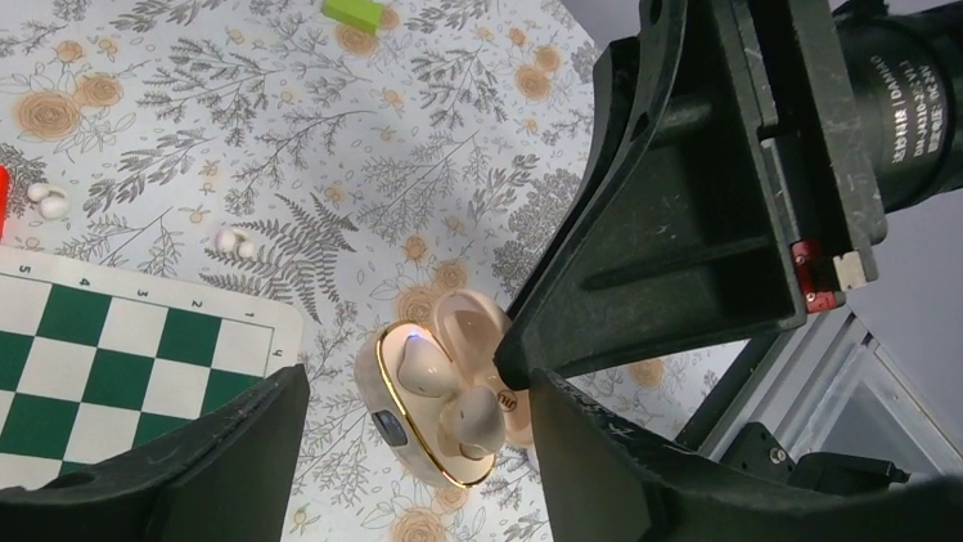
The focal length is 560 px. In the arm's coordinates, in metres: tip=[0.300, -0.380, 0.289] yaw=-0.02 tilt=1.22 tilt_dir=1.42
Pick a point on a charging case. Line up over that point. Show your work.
Charging case: at (472, 323)
Spot straight below the gripper: (411, 383)
Error right in the picture ≈ 0.020 m
Error up in the picture ≈ 0.019 m
Picture right, in the arm's axes = (cos(yaw), sin(yaw)) = (cos(-0.02), sin(-0.02)) = (1.000, -0.020)
Picture up, in the arm's axes = (-sin(yaw), cos(yaw)) = (0.020, 1.000)
Move = error right × picture right + error up × picture up = 0.020 × (1.000, -0.020) + 0.019 × (0.020, 1.000) = (0.020, 0.019) m
New position = tip + move = (0.300, -0.380) + (0.020, 0.019) = (0.320, -0.361) m
Length of the move = √(0.020² + 0.019²) = 0.028 m
Lined up to begin with (within 0.02 m)? 0.028 ≥ 0.02, so no
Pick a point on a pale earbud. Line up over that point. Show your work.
Pale earbud: at (427, 376)
Spot straight below the gripper: (411, 383)
Error right in the picture ≈ 0.004 m
Error up in the picture ≈ 0.002 m
Picture right, in the arm's axes = (cos(yaw), sin(yaw)) = (cos(-0.02), sin(-0.02)) = (1.000, -0.020)
Picture up, in the arm's axes = (-sin(yaw), cos(yaw)) = (0.020, 1.000)
Move = error right × picture right + error up × picture up = 0.004 × (1.000, -0.020) + 0.002 × (0.020, 1.000) = (0.004, 0.002) m
New position = tip + move = (0.300, -0.380) + (0.004, 0.002) = (0.304, -0.378) m
Length of the move = √(0.004² + 0.002²) = 0.004 m
Lined up to begin with (within 0.02 m)? 0.004 < 0.02, so yes
